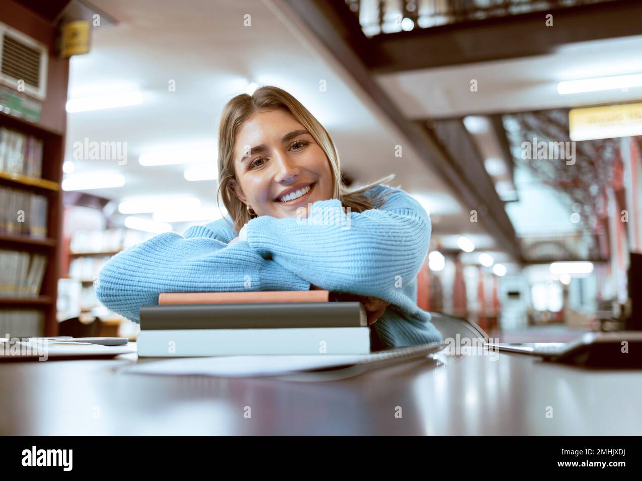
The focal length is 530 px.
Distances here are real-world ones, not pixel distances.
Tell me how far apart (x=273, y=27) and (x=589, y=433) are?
13.4 feet

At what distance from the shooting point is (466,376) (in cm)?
58

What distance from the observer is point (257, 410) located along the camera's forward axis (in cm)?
39

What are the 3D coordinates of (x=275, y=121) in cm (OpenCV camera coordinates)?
(-9, -24, 105)

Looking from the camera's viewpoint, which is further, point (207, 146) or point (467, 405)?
point (207, 146)

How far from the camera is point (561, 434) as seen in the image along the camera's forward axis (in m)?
0.30

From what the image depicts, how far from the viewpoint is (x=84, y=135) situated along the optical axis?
21.0 ft

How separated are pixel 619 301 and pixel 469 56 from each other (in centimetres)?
518

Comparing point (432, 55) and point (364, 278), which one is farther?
point (432, 55)

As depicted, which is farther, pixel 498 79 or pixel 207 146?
pixel 207 146

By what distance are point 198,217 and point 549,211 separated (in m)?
13.4

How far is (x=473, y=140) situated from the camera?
8621 mm

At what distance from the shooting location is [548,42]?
4.22 m

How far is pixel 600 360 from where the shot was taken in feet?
2.08

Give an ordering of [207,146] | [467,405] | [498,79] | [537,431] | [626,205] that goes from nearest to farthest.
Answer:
1. [537,431]
2. [467,405]
3. [498,79]
4. [207,146]
5. [626,205]

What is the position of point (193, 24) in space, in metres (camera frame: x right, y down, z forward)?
(-0.96, -1.63, 3.97)

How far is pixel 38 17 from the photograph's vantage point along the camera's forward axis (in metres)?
3.47

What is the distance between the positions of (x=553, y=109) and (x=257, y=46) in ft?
11.6

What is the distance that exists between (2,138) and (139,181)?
5440 mm

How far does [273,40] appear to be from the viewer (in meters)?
4.16

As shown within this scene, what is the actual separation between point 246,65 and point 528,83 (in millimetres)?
2698

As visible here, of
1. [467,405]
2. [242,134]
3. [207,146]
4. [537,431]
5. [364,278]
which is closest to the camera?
[537,431]

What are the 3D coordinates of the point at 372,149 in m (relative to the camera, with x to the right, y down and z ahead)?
(0.66, -1.18, 6.77)
